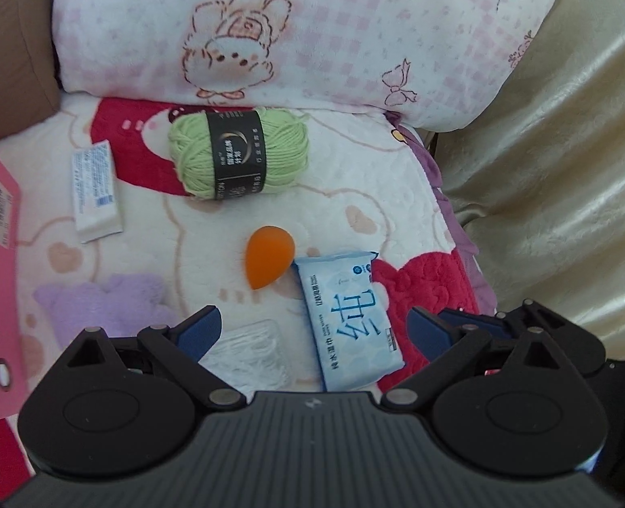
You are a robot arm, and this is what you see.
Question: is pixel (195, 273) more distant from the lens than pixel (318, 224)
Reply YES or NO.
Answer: NO

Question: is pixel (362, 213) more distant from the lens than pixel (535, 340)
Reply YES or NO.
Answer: YES

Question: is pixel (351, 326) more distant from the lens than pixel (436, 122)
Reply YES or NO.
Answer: NO

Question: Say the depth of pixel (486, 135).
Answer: ~54.2 cm

